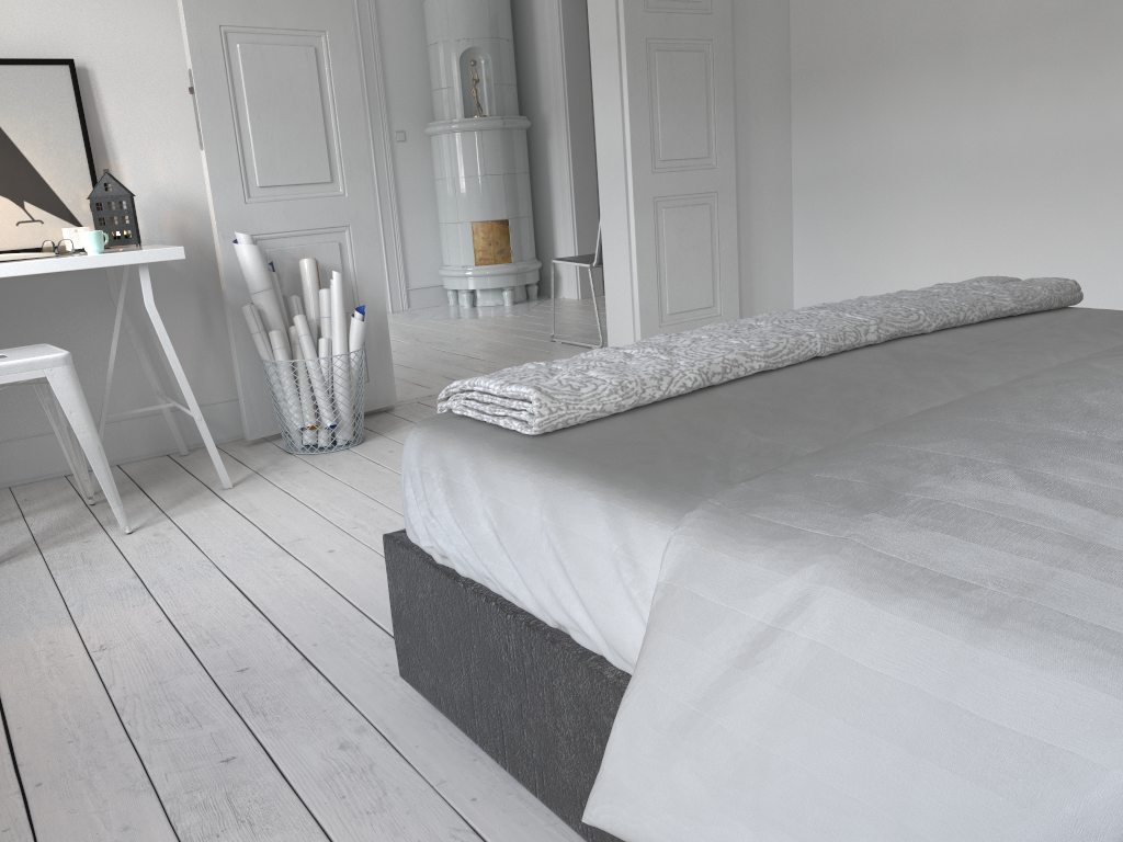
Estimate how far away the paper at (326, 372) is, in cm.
356.6
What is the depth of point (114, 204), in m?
3.091
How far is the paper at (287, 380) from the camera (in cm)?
347.7
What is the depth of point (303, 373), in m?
3.501
